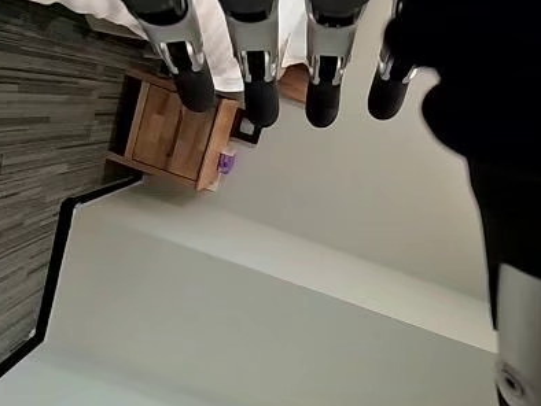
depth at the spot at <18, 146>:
1.35m
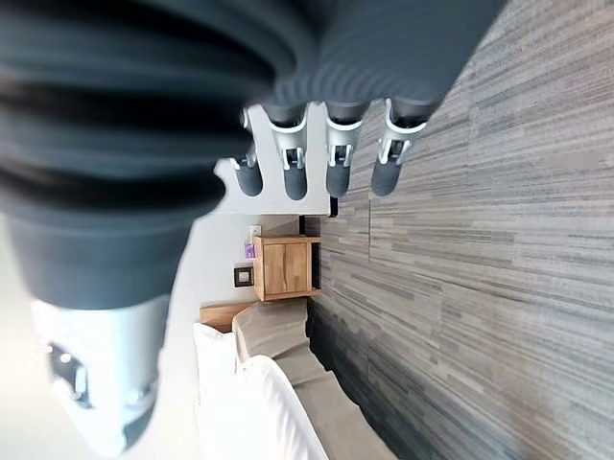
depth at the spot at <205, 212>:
0.09m
